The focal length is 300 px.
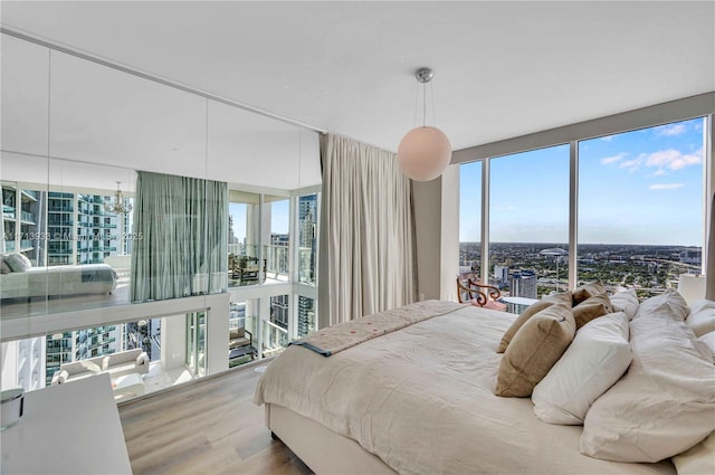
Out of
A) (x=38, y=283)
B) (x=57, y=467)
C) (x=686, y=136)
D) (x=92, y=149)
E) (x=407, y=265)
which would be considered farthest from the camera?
(x=407, y=265)

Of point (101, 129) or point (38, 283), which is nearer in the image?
point (38, 283)

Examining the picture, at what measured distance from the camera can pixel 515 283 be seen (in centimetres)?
414

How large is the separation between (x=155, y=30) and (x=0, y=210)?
163 cm

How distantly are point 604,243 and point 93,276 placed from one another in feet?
16.6

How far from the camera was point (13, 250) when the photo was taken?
2.09 m

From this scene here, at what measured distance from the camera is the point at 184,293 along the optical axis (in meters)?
2.96

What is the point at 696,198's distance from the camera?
2980mm

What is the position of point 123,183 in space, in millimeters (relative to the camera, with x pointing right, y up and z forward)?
(-1996, 457, 2576)

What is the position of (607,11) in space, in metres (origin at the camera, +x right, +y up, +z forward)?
(1.49, 1.34, 1.80)

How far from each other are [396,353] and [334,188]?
2.47m

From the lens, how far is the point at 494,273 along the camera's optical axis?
436 centimetres

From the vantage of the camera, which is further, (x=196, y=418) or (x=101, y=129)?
(x=101, y=129)

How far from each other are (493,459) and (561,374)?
0.43m

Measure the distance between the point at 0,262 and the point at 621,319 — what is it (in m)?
3.74

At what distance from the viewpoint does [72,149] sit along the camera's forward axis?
2.40 meters

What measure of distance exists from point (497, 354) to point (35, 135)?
3.45m

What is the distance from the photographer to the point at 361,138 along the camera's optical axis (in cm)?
396

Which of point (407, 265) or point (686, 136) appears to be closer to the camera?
point (686, 136)

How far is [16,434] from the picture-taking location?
42.7 inches

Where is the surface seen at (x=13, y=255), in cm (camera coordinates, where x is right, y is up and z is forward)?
(-238, -12, 209)

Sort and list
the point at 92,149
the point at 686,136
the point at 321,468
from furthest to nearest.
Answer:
1. the point at 686,136
2. the point at 92,149
3. the point at 321,468

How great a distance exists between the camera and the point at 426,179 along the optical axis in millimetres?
2428
